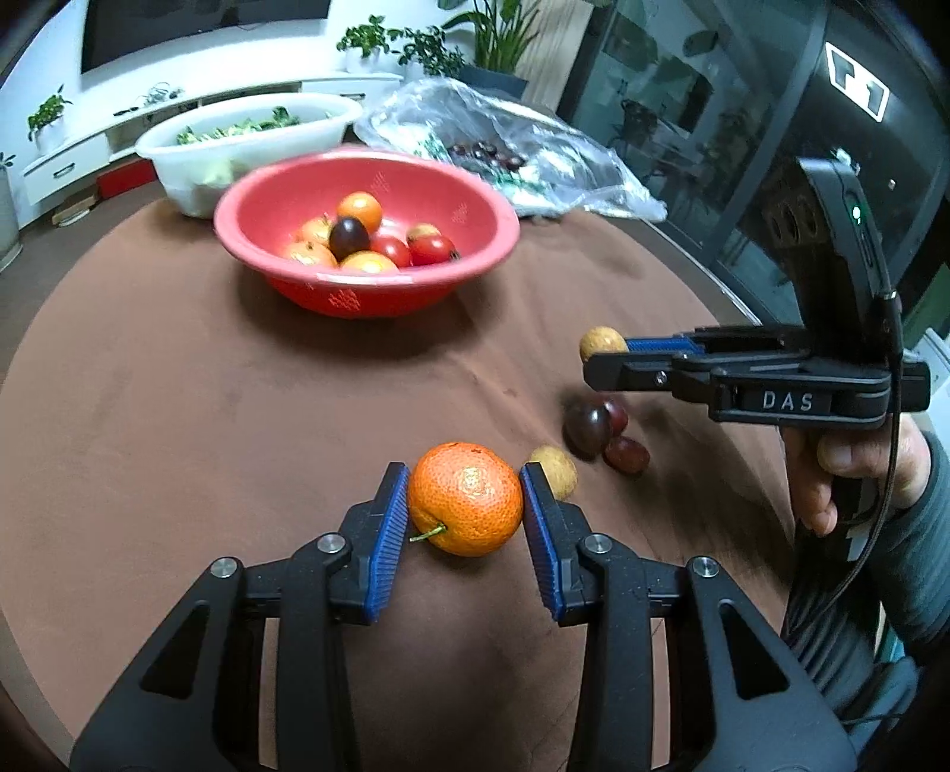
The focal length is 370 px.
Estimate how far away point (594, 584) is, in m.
0.068
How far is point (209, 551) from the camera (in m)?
0.114
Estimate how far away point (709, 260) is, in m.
1.710
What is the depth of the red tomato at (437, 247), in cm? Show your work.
Actual span ≈ 2.9 cm
Edges: (411, 253), (453, 244)
Apparent span = √((453 - 411)² + (253 - 244)²) = 43 px
Distance from the camera = focal length × actual span / apparent span = 370 × 2.9 / 43 = 25.0 cm
